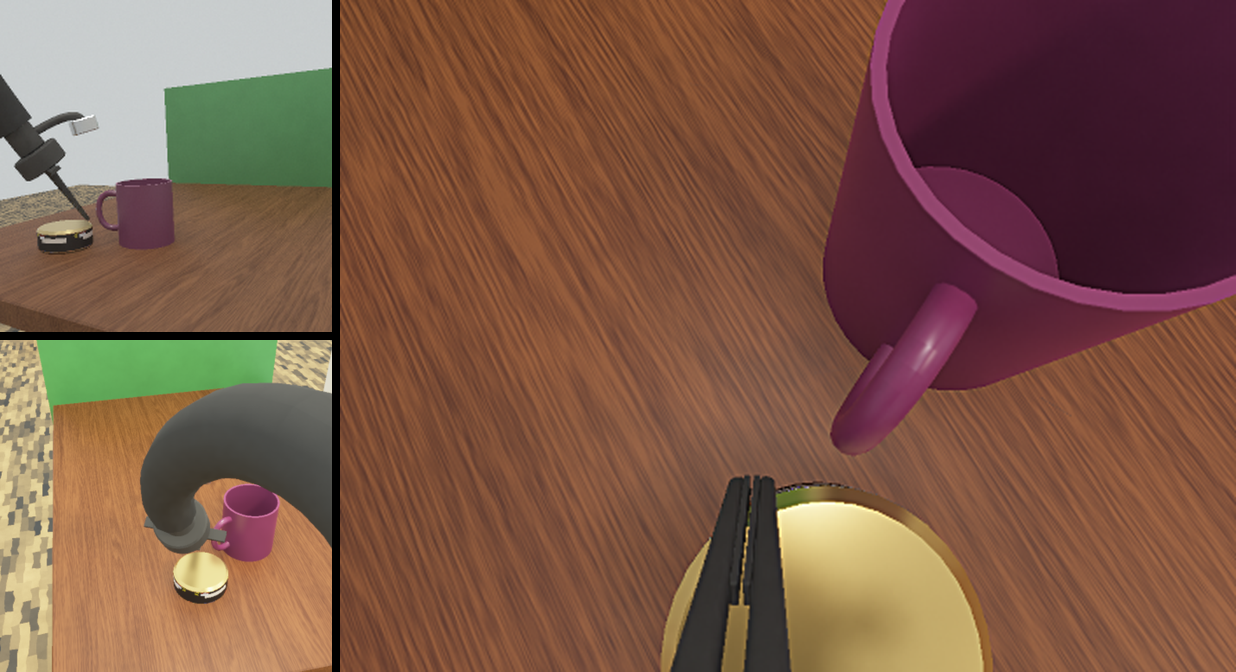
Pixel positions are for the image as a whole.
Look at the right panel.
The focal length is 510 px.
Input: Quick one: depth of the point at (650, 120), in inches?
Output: About 8.0 in from the camera.
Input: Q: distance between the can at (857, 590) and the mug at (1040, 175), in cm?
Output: roughly 14.9 cm
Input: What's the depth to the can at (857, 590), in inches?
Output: 5.1 in, roughly.
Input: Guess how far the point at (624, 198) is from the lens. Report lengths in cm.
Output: Looks like 19.4 cm.
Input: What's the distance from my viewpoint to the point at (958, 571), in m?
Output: Roughly 0.134 m from the viewpoint.
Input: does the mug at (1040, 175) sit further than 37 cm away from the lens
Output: no
